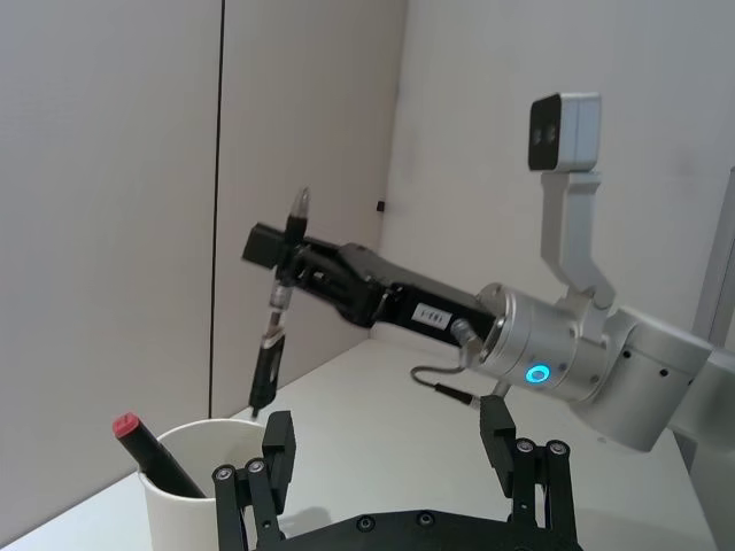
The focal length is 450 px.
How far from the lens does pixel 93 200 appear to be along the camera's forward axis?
349mm

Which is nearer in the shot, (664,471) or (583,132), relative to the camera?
(583,132)

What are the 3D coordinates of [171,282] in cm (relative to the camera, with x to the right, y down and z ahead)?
(-18.8, 1.3, 42.9)

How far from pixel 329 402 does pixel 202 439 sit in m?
0.32

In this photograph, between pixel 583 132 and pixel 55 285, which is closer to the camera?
pixel 583 132

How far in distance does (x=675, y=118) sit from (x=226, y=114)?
60.7 centimetres

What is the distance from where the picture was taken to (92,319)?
363 mm

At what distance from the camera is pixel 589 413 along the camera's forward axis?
29.2 cm

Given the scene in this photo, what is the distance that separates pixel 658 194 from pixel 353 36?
0.50 m

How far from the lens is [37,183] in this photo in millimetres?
311

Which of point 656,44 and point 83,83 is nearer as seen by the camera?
point 83,83

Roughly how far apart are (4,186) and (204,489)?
24.3 cm

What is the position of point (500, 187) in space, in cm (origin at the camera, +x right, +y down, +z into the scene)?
(21.3, -13.3, 73.8)

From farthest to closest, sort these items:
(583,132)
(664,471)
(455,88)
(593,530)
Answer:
1. (455,88)
2. (664,471)
3. (593,530)
4. (583,132)

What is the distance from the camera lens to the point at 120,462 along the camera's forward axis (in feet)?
1.33

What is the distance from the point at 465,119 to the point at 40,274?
629 mm

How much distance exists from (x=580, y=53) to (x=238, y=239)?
566 millimetres

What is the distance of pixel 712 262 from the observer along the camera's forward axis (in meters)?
0.64

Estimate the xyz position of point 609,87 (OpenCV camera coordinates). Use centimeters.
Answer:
(35.2, -26.7, 65.9)

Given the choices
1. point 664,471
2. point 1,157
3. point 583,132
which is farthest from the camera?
point 664,471

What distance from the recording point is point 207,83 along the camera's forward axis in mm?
431

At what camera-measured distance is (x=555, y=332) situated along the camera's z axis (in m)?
0.27

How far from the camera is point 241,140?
1.589 feet
